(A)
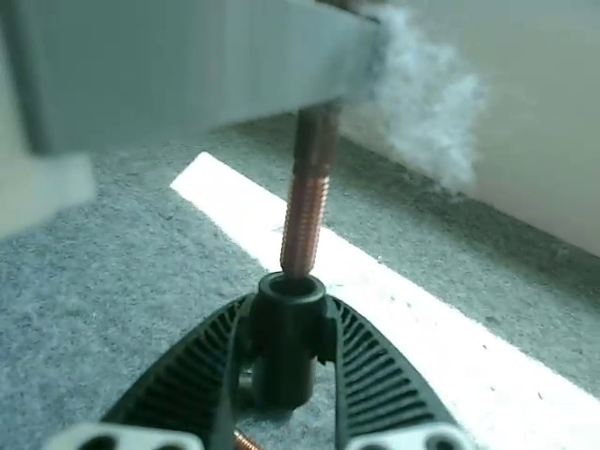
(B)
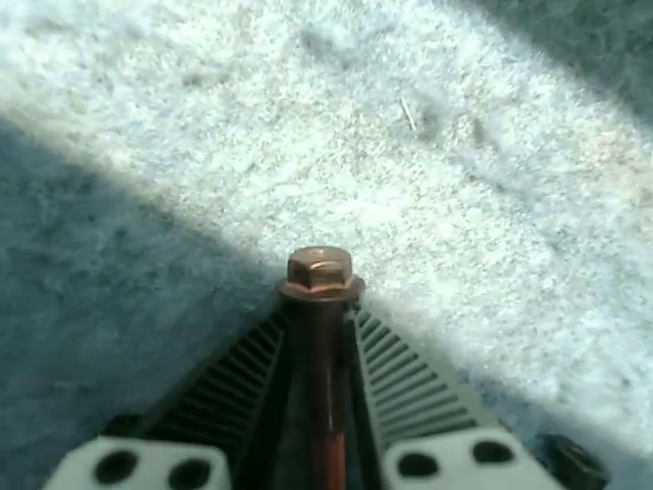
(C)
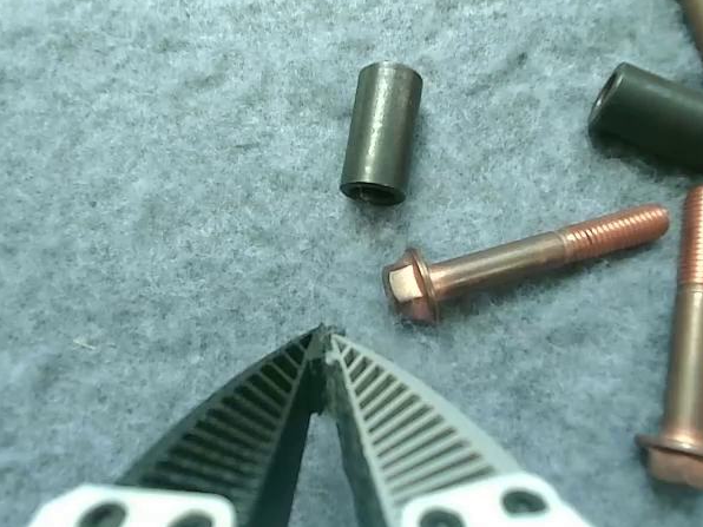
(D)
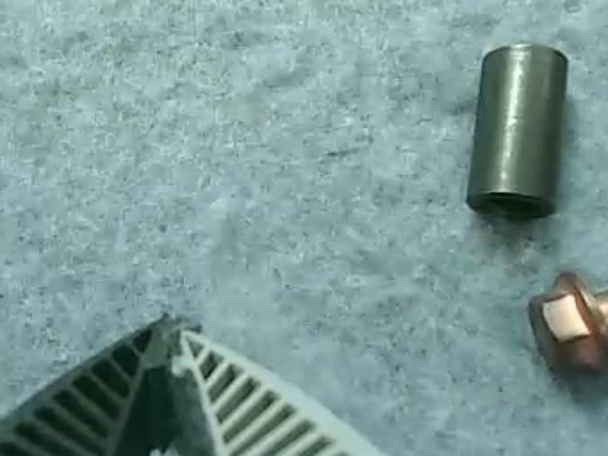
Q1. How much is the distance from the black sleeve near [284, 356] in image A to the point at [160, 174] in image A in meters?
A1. 0.361

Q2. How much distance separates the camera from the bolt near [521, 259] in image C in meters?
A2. 0.133

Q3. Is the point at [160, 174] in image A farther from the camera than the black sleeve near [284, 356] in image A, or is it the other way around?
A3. point at [160, 174] in image A

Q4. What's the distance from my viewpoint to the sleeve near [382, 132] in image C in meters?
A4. 0.135

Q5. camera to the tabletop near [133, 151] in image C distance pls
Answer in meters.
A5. 0.155

